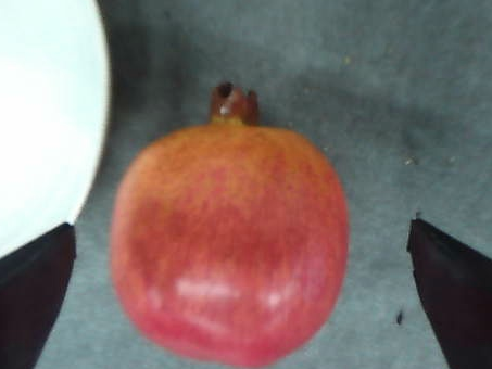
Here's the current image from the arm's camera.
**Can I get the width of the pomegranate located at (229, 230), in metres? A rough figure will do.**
0.07 metres.

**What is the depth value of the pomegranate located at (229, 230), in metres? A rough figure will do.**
0.13 metres.

